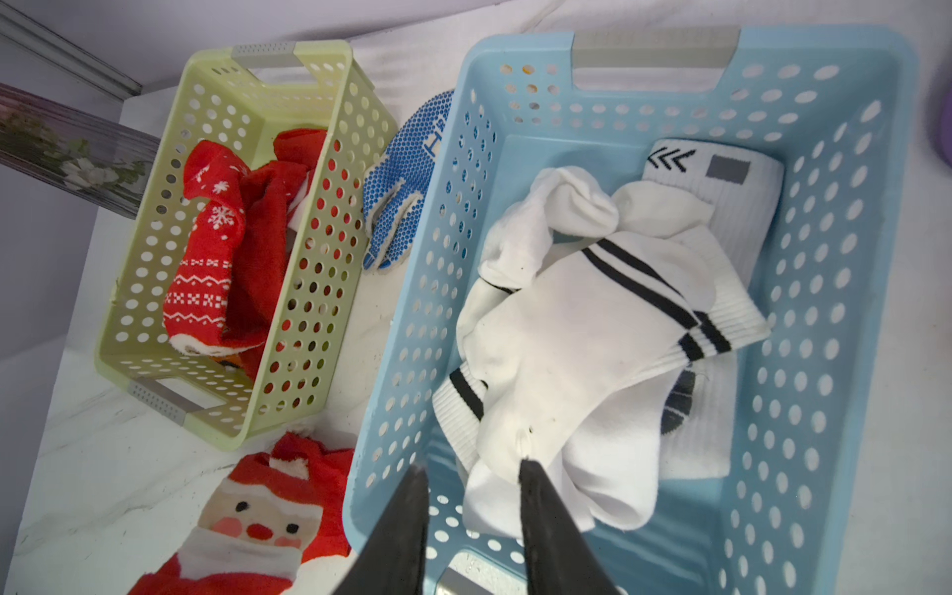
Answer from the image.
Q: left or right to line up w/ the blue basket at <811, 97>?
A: right
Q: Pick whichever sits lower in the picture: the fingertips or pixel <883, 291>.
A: the fingertips
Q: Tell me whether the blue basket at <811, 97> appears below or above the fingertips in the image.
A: above
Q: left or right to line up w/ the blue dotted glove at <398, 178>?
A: left
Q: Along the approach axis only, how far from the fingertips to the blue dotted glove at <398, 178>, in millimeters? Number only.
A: 253
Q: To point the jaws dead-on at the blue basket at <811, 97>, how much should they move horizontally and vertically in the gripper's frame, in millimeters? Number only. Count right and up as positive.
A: [177, 94]
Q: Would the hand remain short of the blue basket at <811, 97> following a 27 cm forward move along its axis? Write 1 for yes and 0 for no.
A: 0
